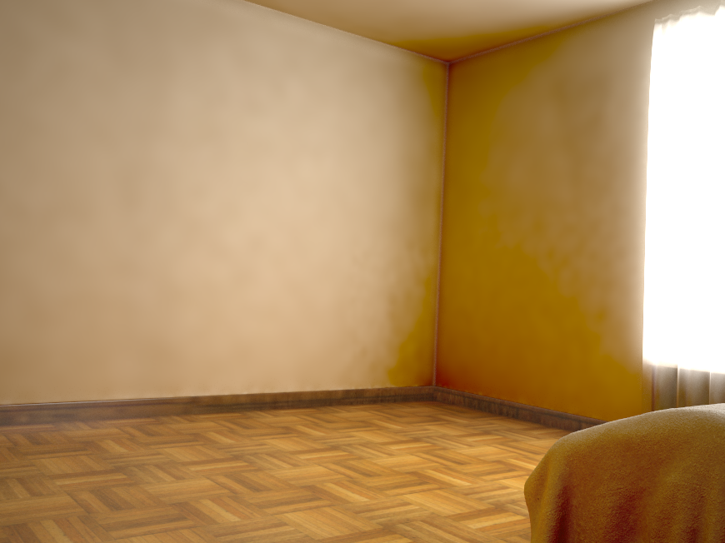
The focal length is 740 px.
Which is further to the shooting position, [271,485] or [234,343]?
[234,343]

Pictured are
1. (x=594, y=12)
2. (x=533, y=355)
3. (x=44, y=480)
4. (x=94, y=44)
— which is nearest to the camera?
(x=44, y=480)

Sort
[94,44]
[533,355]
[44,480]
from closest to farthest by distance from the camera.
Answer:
[44,480]
[94,44]
[533,355]

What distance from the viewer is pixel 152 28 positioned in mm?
4036

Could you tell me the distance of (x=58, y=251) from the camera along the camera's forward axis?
12.4ft

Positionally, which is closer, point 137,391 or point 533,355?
point 137,391

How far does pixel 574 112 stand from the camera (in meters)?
4.48

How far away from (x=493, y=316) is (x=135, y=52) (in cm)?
278

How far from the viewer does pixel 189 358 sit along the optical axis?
4.22 meters

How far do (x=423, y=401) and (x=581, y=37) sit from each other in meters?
2.64

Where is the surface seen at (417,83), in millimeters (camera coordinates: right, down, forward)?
(394, -1355, 5231)

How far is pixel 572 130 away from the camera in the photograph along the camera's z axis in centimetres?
449

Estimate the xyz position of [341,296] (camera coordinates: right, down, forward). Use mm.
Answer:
(-140, 158, 4854)

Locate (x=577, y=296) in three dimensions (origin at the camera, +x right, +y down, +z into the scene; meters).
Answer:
(1.28, 0.14, 4.41)

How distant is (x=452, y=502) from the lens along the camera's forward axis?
277 centimetres

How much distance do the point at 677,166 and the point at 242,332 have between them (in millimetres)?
2598

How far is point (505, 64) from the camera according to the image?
4.95 meters

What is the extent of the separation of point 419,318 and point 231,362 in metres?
1.49

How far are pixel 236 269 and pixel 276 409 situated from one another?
35.2 inches

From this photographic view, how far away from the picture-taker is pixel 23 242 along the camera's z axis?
12.0ft

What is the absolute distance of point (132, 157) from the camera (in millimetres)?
3984

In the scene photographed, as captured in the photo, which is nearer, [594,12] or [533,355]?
[594,12]

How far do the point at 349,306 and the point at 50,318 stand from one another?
189 centimetres
